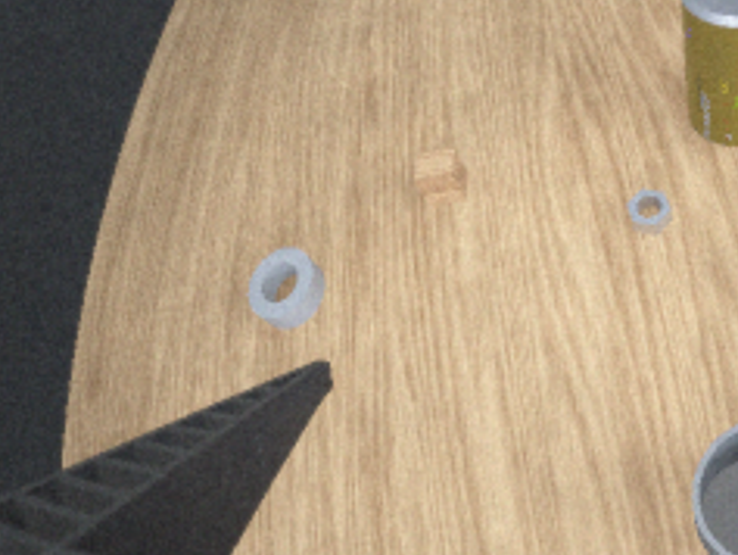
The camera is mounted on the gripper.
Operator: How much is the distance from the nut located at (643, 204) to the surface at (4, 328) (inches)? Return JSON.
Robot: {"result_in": 89.9}
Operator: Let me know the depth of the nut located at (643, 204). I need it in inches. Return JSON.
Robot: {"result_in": 16.0}
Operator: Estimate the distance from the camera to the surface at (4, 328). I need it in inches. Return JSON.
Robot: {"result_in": 84.1}
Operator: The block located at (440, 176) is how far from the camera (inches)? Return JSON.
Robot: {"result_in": 17.9}
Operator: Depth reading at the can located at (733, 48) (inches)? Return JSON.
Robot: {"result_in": 12.7}
